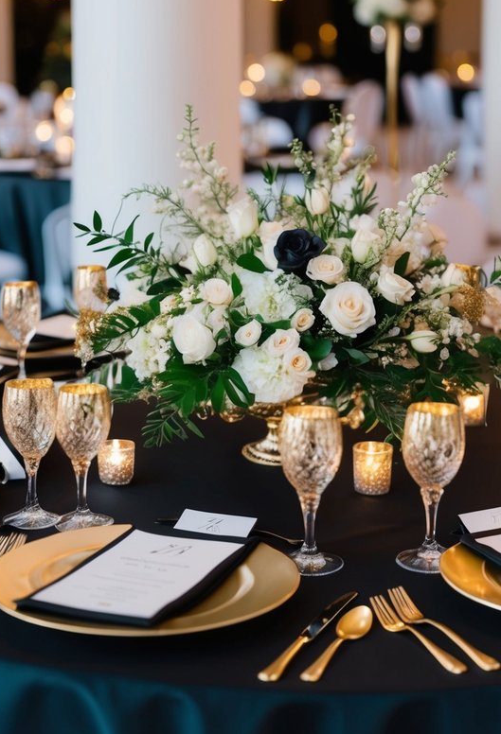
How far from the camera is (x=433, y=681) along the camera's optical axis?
54.7 inches

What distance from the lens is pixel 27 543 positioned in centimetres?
173

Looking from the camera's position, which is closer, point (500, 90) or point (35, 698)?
point (35, 698)

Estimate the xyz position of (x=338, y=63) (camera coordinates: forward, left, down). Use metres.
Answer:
(18.05, -1.26, -4.33)

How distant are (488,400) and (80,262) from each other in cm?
187

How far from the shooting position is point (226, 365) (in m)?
1.86

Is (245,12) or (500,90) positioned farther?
(245,12)

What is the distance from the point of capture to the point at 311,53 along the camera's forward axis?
696 inches

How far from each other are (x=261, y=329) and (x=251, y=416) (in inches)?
24.2

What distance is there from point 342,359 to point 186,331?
24 centimetres

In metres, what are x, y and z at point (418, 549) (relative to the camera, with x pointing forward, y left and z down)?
(1.75, -0.23, 0.25)

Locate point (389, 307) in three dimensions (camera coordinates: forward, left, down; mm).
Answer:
(1880, -205, -87)

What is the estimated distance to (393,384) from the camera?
6.15 ft

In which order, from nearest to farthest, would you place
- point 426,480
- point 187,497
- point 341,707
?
point 341,707, point 426,480, point 187,497

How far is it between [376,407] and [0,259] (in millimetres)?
3932

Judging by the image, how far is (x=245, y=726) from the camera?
4.55 ft

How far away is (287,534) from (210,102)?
2.25 m

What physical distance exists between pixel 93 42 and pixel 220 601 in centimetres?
260

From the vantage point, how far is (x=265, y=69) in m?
11.8

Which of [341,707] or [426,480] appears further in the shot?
[426,480]

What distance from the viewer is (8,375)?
2.58m

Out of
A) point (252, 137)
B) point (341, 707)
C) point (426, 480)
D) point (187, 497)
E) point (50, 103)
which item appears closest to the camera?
point (341, 707)

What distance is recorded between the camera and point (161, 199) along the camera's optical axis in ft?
6.51
